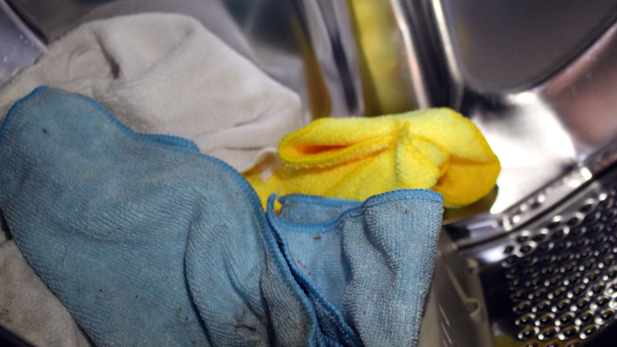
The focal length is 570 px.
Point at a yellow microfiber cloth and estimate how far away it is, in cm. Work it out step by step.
Pixel: (385, 158)
Endpoints: (245, 173), (493, 154)
Size in pixels = √((493 − 245)² + (173 − 154)²) = 249 px
Real size ≈ 17.0 cm
Depth = focal length × real size / size in pixels = 570 × 17.0 / 249 = 38.9 cm
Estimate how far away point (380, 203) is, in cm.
32.5
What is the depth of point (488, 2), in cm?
48.1
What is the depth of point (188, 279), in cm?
33.7
